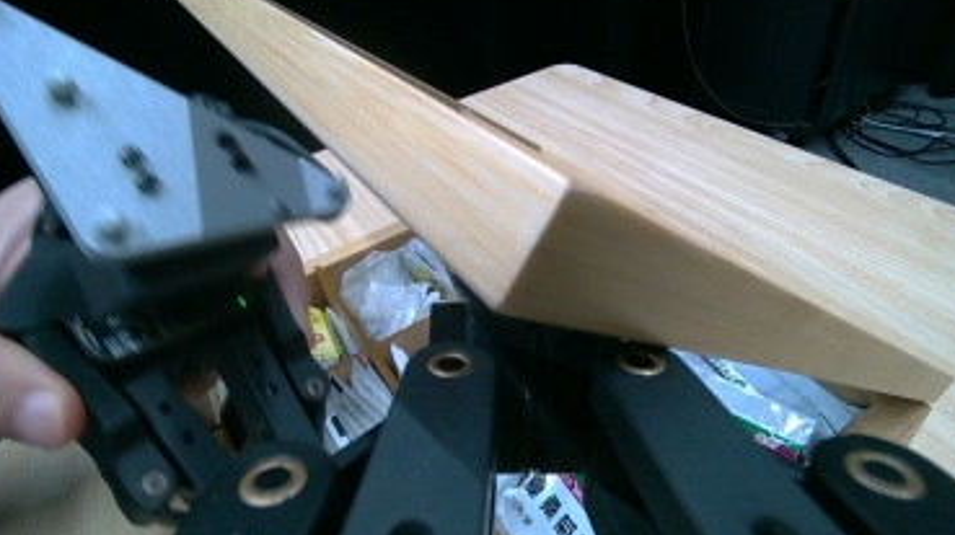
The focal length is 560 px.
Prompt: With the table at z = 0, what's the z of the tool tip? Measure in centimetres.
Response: 18.6 centimeters

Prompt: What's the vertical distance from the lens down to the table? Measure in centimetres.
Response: 26.0 centimeters

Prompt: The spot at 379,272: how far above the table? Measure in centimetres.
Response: 6.7 centimeters

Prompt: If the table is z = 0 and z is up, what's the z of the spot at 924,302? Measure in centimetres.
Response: 0.0 centimeters

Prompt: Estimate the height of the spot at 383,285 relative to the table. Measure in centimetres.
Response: 6.7 centimeters

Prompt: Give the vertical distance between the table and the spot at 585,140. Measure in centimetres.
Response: 0.0 centimeters

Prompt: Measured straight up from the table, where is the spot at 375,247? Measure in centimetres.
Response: 7.3 centimeters

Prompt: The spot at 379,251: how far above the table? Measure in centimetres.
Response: 7.0 centimeters

